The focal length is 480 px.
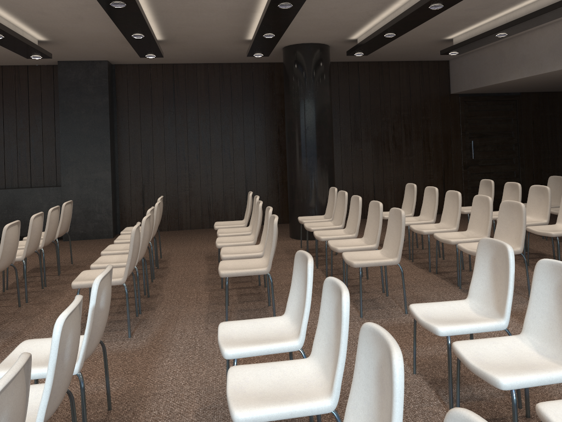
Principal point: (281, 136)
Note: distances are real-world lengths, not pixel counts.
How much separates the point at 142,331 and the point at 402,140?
6.93 metres

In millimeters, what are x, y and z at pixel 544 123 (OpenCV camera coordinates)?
(5625, -271, 10259)

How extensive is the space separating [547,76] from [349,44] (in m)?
3.13

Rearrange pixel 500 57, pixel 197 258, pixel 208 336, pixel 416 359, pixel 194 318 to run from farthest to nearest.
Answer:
pixel 500 57 > pixel 197 258 > pixel 194 318 > pixel 208 336 > pixel 416 359

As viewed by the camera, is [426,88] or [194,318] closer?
[194,318]

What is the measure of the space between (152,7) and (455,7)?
3.67m

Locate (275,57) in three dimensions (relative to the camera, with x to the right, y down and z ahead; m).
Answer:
(-0.11, -1.46, 8.87)

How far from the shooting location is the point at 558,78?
7898 millimetres

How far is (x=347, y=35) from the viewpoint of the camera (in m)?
7.31

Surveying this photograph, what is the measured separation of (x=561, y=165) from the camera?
33.8 ft

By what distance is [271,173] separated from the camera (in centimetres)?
935

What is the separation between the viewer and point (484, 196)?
17.4 feet

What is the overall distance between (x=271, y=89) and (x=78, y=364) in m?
7.32

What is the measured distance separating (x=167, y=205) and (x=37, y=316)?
4507 mm

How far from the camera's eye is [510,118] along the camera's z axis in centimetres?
1019

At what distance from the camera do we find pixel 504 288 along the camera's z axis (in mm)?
2875

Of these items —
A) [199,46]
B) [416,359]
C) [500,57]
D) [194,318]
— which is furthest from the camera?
[500,57]

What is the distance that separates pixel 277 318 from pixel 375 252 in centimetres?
193

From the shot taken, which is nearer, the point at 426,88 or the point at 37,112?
the point at 37,112

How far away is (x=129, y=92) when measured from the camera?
29.5ft

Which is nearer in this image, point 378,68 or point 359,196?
point 359,196

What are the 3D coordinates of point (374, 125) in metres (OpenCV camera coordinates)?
(1.89, -0.23, 9.69)

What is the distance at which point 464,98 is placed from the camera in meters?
9.99
